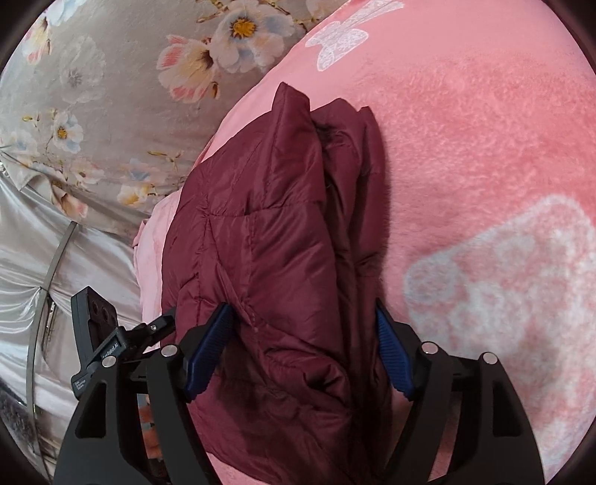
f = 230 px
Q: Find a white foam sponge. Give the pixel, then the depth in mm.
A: No white foam sponge visible
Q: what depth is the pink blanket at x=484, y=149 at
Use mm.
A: 83
